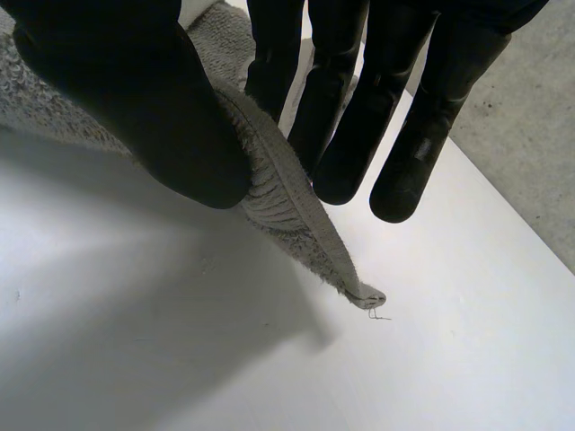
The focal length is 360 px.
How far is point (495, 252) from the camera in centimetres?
45.6

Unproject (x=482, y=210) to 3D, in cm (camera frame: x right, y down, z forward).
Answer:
(28.4, -0.3, 50.4)

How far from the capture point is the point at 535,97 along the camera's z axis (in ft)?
1.752

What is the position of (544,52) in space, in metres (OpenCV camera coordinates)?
(0.382, -0.235, 0.514)

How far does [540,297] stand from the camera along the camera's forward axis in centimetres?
44.9

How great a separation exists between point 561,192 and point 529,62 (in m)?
0.204

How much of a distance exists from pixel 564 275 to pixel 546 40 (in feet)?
1.142

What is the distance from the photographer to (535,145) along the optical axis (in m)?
0.546

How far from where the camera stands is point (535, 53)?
1.711 ft

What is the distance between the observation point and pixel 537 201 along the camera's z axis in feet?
1.841

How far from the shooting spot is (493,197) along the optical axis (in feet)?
1.829

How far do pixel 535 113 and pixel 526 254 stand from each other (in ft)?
0.718

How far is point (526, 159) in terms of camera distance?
55.8cm

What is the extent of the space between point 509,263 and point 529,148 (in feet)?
0.698

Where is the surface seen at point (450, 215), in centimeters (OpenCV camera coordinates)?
(20.9, 0.3, 44.3)

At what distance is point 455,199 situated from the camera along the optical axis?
1.554 ft
